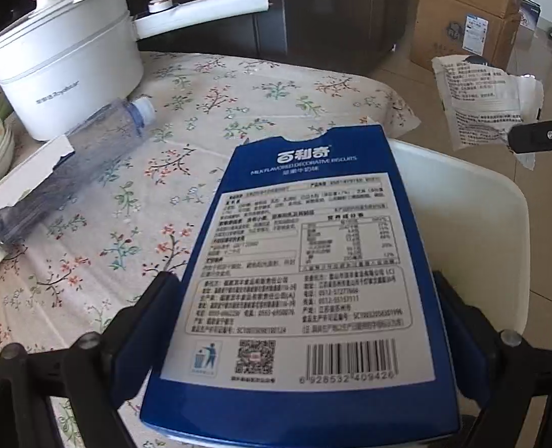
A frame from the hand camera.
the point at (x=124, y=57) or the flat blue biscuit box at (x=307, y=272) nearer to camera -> The flat blue biscuit box at (x=307, y=272).
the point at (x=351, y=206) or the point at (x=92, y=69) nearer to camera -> The point at (x=351, y=206).
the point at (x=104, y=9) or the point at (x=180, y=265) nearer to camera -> The point at (x=180, y=265).
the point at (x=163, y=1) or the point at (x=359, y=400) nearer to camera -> The point at (x=359, y=400).
